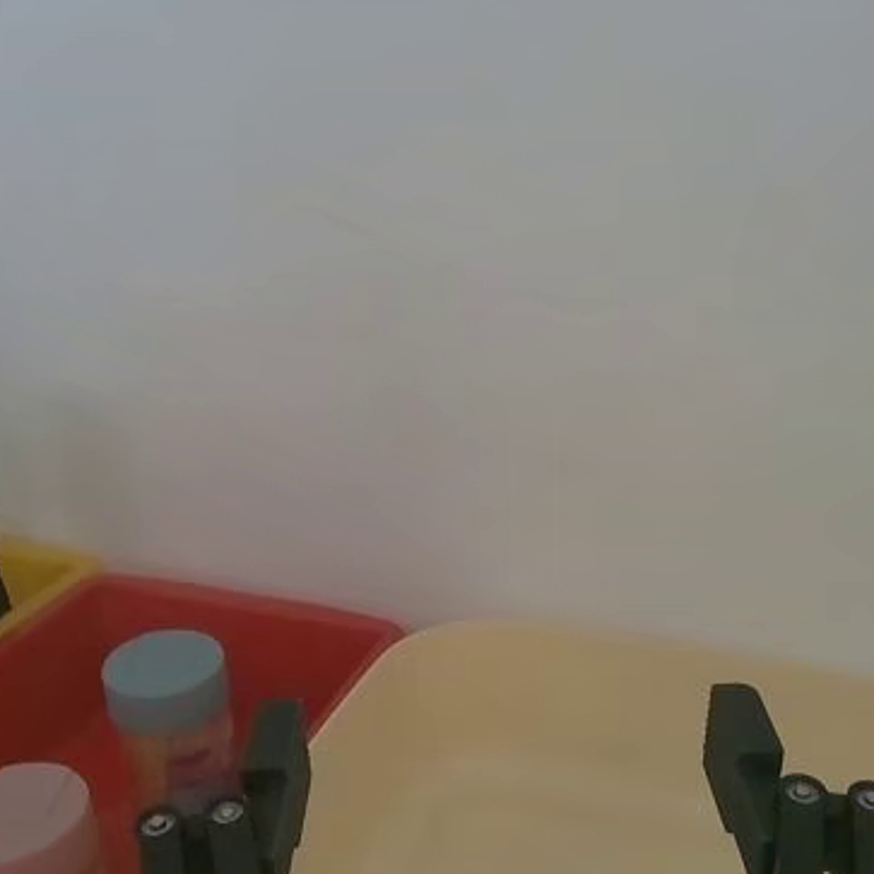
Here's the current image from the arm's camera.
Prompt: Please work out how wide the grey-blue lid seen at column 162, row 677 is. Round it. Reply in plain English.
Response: Best guess: 5 centimetres.

